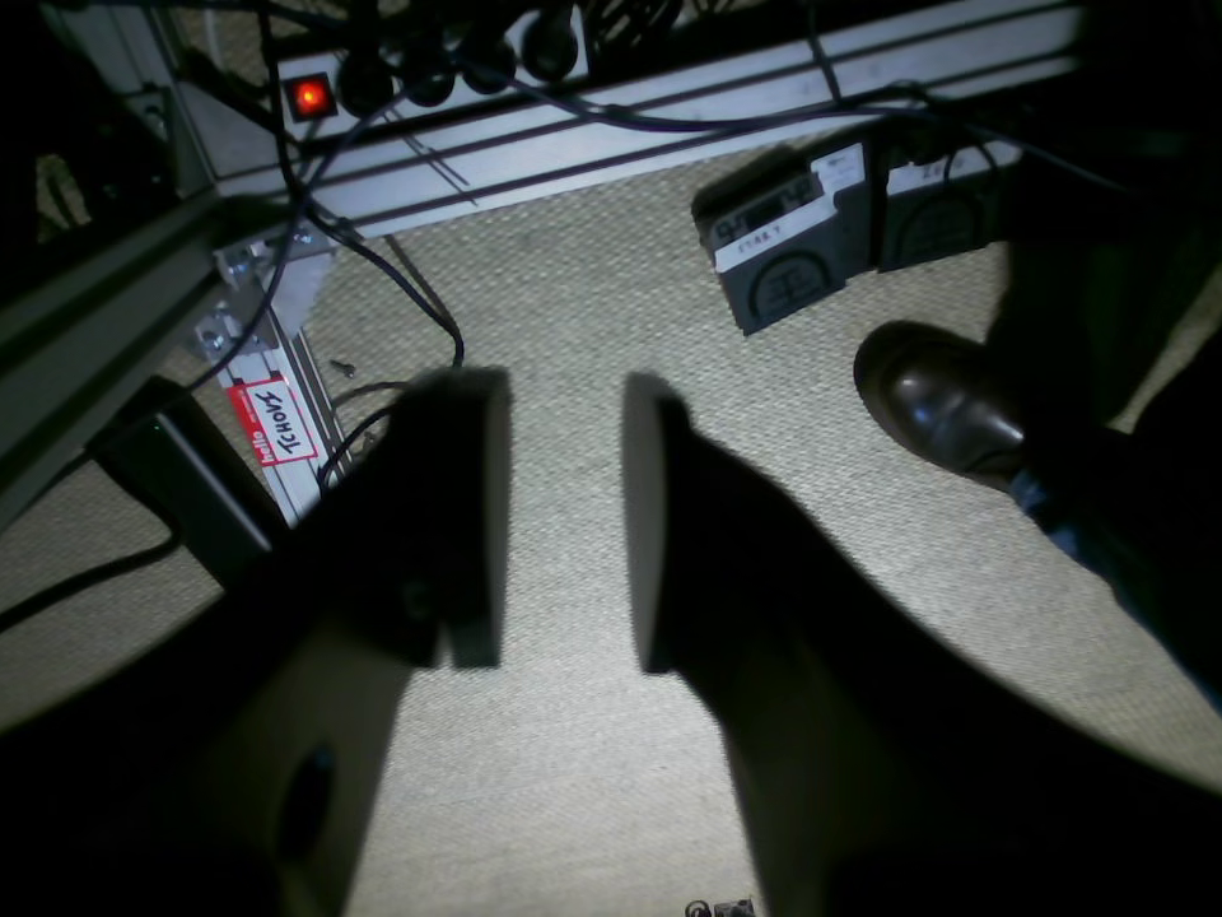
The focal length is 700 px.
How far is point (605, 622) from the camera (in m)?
0.82
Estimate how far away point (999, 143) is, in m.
0.54
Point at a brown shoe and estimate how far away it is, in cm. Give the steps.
Pixel: (940, 400)
Edge pixels: (854, 360), (1028, 434)
Size in pixels = sqrt((1028 - 854)**2 + (434 - 360)**2) = 189 px
Physical size ~ 16.6 cm
Depth = focal length * physical size / size in pixels = 700 * 16.6 / 189 = 61.5 cm
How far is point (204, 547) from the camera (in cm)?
63.1
